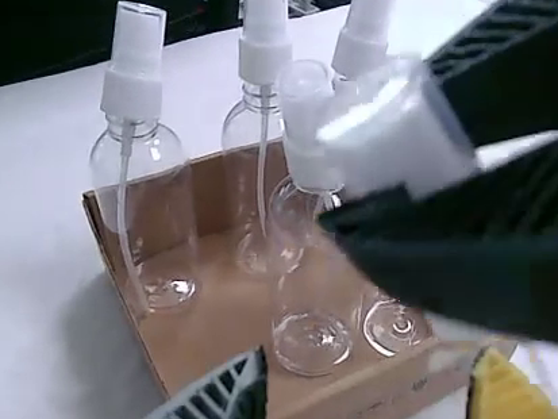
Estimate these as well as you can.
the box at column 193, row 329 depth estimate (inches): 12.5
the spot at column 457, row 312 depth estimate (inches): 3.1
the spot at column 251, row 381 depth estimate (inches): 4.4
